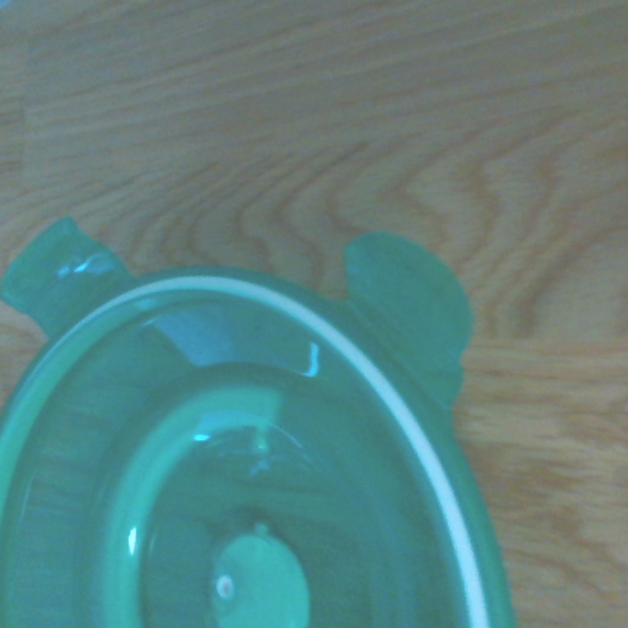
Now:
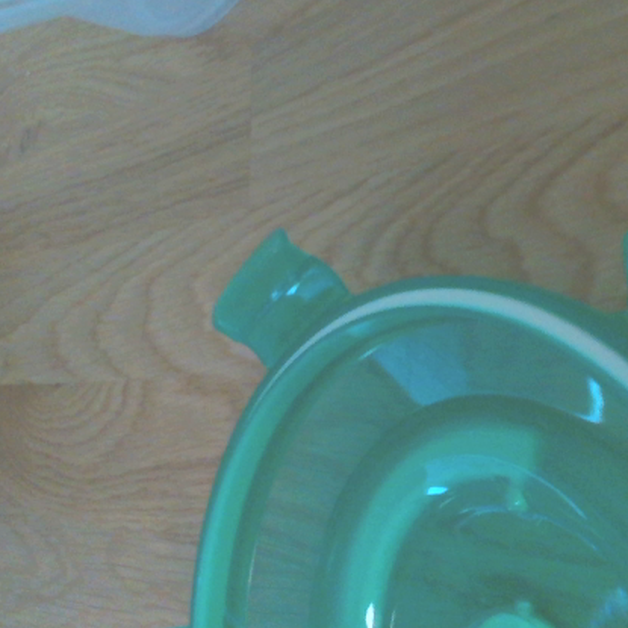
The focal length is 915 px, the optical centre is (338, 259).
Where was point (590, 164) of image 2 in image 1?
[323, 185]
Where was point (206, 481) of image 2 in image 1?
out of view
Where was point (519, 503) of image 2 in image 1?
[263, 447]
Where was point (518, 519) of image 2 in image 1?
[255, 458]
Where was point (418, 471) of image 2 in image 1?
[180, 424]
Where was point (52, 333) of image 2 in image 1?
out of view
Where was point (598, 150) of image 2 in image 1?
[329, 175]
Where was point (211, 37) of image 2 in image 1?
out of view
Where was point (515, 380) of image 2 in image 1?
[259, 351]
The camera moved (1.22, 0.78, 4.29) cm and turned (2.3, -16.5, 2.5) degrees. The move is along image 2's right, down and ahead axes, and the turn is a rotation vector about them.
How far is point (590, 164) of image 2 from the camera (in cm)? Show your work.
Match in image 1: (323, 185)
Lens distortion: small
With the camera's turn undone = (323, 185) rotated by (-2.3, 16.5, -2.5) degrees = (590, 215)
Shift in y = 215 - 164 = 51 px
Pixels from centre = 215 - 259 = -44 px
Depth = (focal length × move down - pixels from centre × move ahead) / shift = (915 × 0.78 - (-44) × 4.29) / 51 = (713.7 - (-188.76)) / 51 = 902.46 / 51 = 17.7 cm
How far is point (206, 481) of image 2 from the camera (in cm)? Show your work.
Match in image 1: out of view, so can't triangulate
Estimated depth ≈ 26.2 cm
